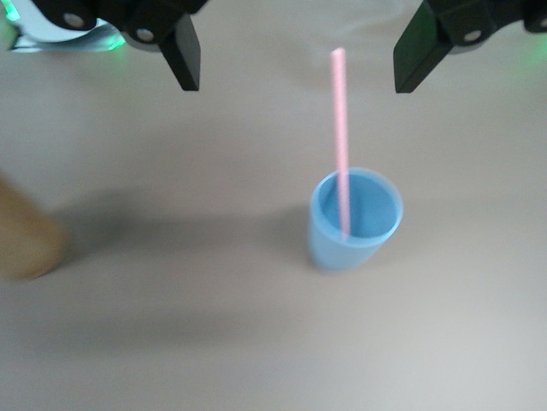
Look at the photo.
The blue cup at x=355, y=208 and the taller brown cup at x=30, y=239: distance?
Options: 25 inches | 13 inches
13 inches
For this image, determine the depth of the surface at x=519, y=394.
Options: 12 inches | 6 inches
12 inches
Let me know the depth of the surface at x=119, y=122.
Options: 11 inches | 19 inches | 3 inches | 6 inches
19 inches
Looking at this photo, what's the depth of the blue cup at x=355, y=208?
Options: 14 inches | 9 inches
14 inches
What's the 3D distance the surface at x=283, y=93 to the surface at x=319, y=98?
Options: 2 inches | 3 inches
2 inches
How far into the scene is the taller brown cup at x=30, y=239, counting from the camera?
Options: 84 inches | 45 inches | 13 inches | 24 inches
13 inches
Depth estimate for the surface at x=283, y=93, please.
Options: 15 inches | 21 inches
21 inches
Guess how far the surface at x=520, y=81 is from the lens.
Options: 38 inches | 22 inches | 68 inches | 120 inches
22 inches
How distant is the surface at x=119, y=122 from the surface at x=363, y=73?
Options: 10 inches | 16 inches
16 inches
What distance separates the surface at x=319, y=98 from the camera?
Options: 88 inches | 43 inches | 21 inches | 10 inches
21 inches
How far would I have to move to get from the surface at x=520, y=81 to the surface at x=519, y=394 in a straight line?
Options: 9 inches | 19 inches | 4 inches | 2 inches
19 inches
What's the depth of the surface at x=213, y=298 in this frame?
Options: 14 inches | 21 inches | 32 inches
14 inches
